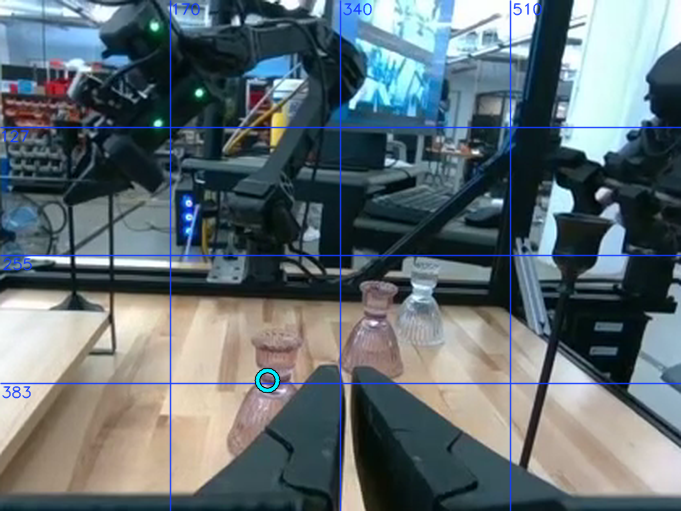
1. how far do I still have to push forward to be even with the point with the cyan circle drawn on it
25.4 centimeters.
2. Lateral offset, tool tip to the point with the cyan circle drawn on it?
3.6 centimeters left.
